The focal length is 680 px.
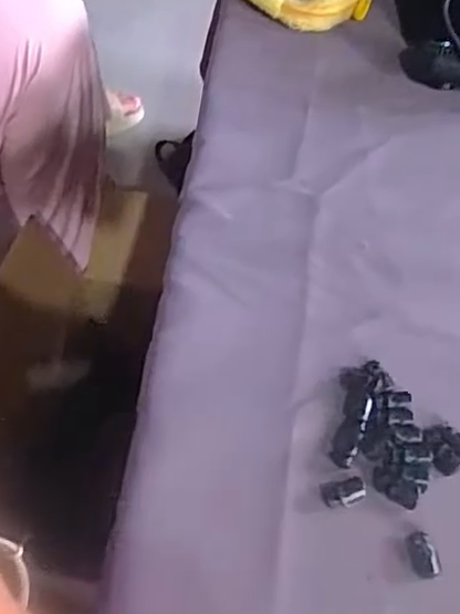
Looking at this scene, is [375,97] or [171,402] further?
[375,97]

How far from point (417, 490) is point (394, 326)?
0.102 meters

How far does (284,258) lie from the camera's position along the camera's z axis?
449mm

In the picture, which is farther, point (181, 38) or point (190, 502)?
point (181, 38)

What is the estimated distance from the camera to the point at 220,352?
0.404 metres

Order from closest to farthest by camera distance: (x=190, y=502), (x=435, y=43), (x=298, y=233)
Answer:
1. (x=190, y=502)
2. (x=298, y=233)
3. (x=435, y=43)

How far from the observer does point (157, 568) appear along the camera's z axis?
1.092ft

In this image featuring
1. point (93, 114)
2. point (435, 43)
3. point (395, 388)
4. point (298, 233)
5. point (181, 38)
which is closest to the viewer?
point (395, 388)

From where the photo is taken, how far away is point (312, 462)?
0.361 meters

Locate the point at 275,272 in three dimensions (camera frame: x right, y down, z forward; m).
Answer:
(0.030, -0.023, 0.443)

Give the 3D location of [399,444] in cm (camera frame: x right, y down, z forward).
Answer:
(9.0, 7.2, 36.2)

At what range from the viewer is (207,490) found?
0.350 meters

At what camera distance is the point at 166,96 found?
4.814 feet

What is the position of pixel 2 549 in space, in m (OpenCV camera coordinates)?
(-0.092, 0.098, 0.285)

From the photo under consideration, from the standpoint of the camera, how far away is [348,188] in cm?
47.7

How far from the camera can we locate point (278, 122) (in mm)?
525

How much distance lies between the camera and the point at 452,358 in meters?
0.396

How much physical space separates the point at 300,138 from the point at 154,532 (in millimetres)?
307

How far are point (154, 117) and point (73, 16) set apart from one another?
2.716 ft

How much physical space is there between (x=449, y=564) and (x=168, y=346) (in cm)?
18.8

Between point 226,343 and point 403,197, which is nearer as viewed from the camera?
point 226,343

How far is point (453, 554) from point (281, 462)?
0.307 ft
